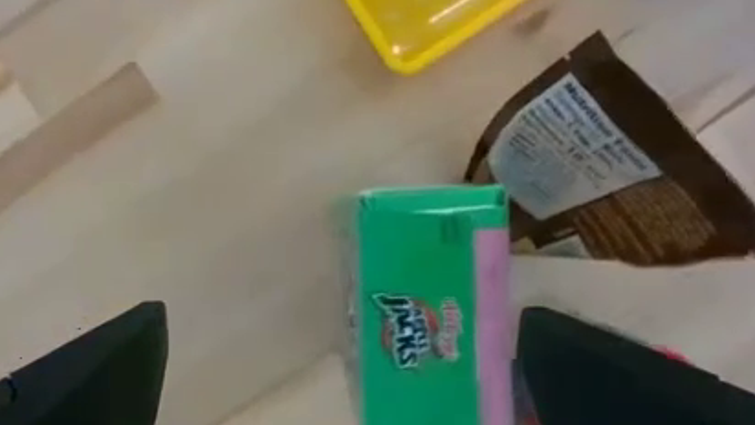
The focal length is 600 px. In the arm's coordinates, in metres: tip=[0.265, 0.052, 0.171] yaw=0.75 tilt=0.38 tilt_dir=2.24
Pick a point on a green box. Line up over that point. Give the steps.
Green box: at (431, 325)
Spot straight below the gripper: (303, 276)
Offset right in the picture ≈ 0.028 m
Offset up in the picture ≈ -0.005 m
Picture right, in the arm's axes = (cos(yaw), sin(yaw)) = (cos(0.75), sin(0.75)) = (0.732, 0.682)
Picture up, in the arm's axes = (-sin(yaw), cos(yaw)) = (-0.682, 0.732)
Move = offset right * picture right + offset up * picture up = 0.028 * (0.732, 0.682) + (-0.005) * (-0.682, 0.732) = (0.024, 0.015) m
New position = tip + move = (0.265, 0.052) + (0.024, 0.015) = (0.289, 0.067) m
Length of the move = sqrt(0.024^2 + 0.015^2) = 0.028 m
Lined up before moving (within 0.02 m)? 0.028 >= 0.02, so no
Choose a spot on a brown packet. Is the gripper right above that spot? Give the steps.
Brown packet: at (616, 165)
Spot straight below the gripper: (303, 276)
Offset right in the picture ≈ 0.093 m
Offset up in the picture ≈ 0.039 m
Picture right, in the arm's axes = (cos(yaw), sin(yaw)) = (cos(0.75), sin(0.75)) = (0.732, 0.682)
Picture up, in the arm's axes = (-sin(yaw), cos(yaw)) = (-0.682, 0.732)
Move = offset right * picture right + offset up * picture up = 0.093 * (0.732, 0.682) + 0.039 * (-0.682, 0.732) = (0.041, 0.092) m
New position = tip + move = (0.265, 0.052) + (0.041, 0.092) = (0.306, 0.144) m
Length of the move = sqrt(0.041^2 + 0.092^2) = 0.101 m
Lined up (within 0.02 m)? 0.101 >= 0.02, so no
